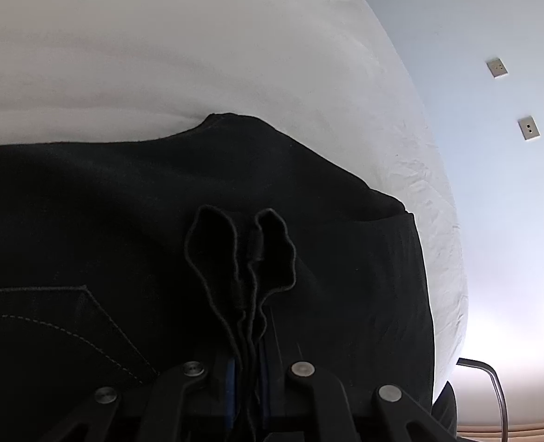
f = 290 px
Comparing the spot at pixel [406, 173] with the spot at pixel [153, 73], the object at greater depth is the spot at pixel [406, 173].
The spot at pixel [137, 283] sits ninety-six millimetres from the camera.
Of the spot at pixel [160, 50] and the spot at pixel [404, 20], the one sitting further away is the spot at pixel [404, 20].
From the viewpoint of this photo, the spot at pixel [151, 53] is one hundred forty-eight millimetres away.
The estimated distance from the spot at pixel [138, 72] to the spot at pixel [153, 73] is ten millimetres.
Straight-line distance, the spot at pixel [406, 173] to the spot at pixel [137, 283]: three hundred seventy-one millimetres.
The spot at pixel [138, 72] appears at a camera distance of one hundred thirty-nine millimetres.
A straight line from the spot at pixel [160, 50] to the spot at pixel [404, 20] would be one thousand seven hundred seventeen millimetres long.
